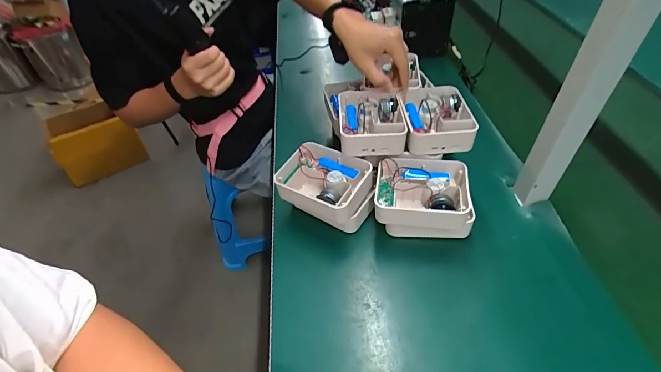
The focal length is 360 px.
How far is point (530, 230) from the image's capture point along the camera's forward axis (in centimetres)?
53.9

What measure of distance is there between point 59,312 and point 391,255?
0.398 meters

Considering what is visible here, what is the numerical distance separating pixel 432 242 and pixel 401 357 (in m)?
0.178

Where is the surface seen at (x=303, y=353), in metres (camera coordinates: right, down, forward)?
(-0.033, 0.205, 0.439)

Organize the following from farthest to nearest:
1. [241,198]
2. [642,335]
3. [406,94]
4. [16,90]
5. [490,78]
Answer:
[16,90], [241,198], [490,78], [406,94], [642,335]

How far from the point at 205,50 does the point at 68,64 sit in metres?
1.792

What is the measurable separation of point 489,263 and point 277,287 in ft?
0.996

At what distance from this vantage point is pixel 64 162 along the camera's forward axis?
151.0 cm

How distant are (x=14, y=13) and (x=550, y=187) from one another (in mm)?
2508

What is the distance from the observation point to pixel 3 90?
6.463 feet

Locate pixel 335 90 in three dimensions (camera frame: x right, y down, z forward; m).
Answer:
(0.009, -0.188, 0.707)

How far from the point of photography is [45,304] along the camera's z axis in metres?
0.330

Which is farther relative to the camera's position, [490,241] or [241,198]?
[241,198]

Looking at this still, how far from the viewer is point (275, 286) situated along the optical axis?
519 millimetres

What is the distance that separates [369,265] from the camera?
521 mm

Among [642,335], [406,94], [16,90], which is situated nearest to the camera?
[642,335]

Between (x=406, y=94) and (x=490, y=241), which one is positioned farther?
(x=406, y=94)

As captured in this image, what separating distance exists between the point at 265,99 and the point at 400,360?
2.591 ft

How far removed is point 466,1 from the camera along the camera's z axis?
0.863m

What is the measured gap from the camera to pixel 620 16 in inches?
14.38

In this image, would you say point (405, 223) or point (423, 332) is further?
point (405, 223)

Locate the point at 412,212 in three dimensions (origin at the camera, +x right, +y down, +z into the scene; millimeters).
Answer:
(113, 37, 492)

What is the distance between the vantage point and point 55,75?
192.7 centimetres
